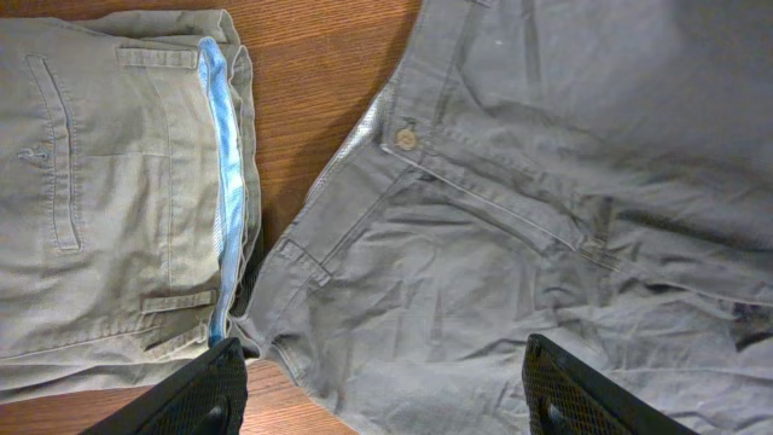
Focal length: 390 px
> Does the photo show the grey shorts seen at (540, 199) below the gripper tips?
no
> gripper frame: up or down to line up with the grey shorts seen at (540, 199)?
down
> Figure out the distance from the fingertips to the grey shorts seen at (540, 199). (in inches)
9.8 in
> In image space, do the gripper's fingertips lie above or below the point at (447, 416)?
above
